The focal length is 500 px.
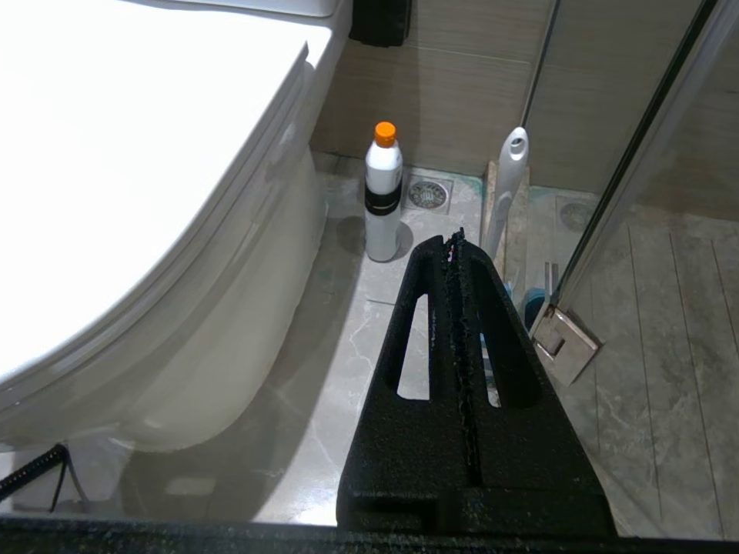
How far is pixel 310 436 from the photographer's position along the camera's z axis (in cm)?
71.8

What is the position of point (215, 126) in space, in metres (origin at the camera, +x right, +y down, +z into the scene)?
(-0.139, -0.135, 0.457)

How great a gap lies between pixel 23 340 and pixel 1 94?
285 millimetres

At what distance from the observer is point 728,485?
644 millimetres

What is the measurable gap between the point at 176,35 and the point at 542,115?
57.9cm

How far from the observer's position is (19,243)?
1.264ft

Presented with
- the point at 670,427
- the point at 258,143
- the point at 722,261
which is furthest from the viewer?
the point at 722,261

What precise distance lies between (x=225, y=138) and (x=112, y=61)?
179 millimetres

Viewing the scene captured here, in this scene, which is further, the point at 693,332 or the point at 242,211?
the point at 693,332

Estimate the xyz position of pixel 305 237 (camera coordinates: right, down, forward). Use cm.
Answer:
(-10.3, -6.4, 81.3)

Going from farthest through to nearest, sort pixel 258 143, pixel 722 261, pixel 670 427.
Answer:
pixel 722 261 > pixel 670 427 > pixel 258 143

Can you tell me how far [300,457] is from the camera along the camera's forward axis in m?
0.702

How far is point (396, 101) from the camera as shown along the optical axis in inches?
36.61

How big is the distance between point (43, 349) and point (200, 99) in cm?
26.3

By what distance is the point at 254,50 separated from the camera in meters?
0.530

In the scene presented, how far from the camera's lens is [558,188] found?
0.951m

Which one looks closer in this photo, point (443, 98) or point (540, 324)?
point (540, 324)

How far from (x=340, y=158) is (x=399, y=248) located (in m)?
0.262

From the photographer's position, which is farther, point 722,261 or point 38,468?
point 722,261

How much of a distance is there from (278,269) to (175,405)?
222 millimetres

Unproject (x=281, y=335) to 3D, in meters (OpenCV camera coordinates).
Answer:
(-0.138, 0.092, 0.789)

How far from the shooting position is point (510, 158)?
0.470 meters

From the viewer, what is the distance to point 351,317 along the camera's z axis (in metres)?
0.827
